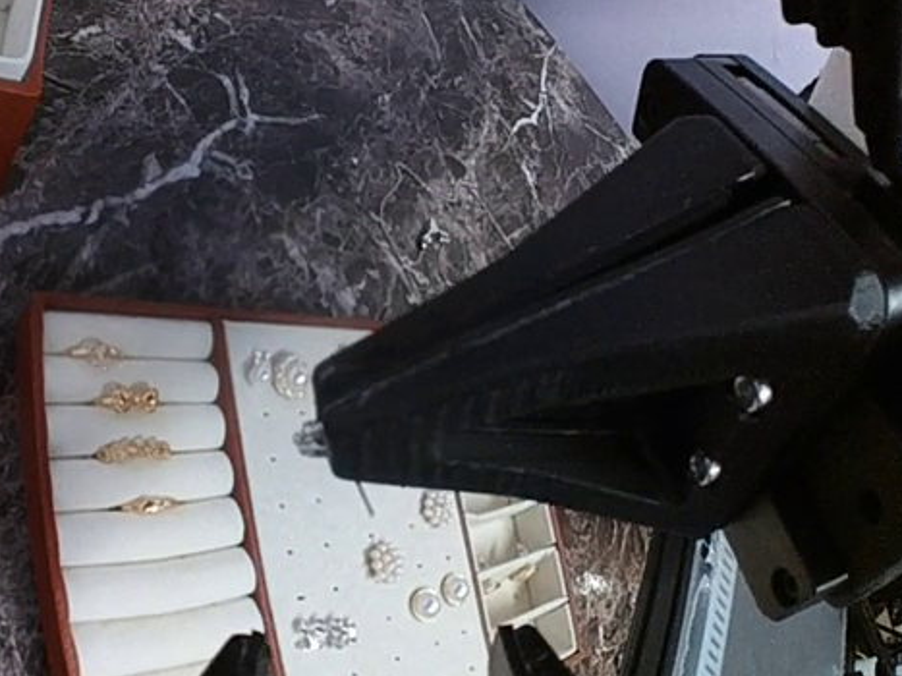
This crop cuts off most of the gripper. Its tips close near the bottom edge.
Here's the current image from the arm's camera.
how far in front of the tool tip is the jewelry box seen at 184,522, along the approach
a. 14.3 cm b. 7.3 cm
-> b. 7.3 cm
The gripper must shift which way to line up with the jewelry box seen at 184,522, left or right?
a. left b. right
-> a. left
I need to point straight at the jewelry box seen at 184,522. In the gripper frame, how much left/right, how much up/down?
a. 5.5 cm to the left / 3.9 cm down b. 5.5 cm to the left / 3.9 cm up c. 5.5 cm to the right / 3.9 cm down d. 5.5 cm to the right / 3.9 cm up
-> a. 5.5 cm to the left / 3.9 cm down
